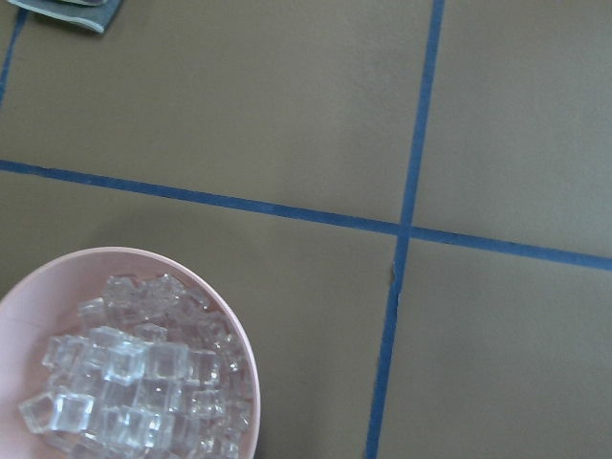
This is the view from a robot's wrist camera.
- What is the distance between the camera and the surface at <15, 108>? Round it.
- 17 inches
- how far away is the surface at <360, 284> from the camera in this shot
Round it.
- 15 inches
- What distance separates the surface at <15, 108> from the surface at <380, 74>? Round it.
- 14 inches
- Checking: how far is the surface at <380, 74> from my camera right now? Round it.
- 16 inches
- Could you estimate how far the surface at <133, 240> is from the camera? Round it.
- 16 inches
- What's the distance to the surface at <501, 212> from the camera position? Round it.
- 15 inches
